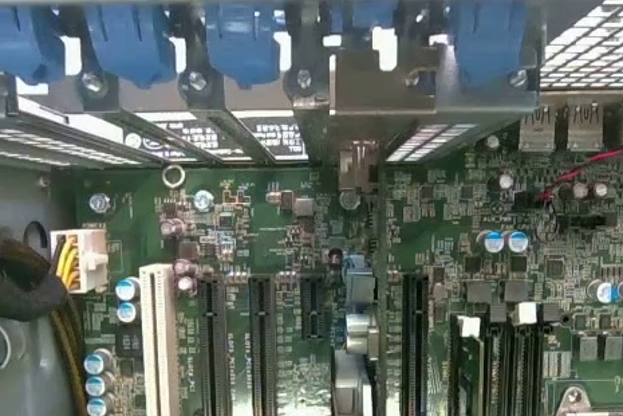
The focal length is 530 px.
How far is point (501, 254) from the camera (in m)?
0.212
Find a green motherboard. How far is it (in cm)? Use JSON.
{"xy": [571, 255], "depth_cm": 21.3}
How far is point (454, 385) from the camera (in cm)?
21.7
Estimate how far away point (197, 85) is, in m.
0.100
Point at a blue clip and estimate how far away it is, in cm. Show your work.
Pixel: (244, 40)
Opposite edges: (206, 45), (274, 39)
Size in pixels = sqrt((274 - 206)^2 + (45 - 39)^2) = 68 px
Actual size ≈ 1.2 cm
Distance = focal length * actual size / size in pixels = 530 * 1.2 / 68 = 9.4 cm
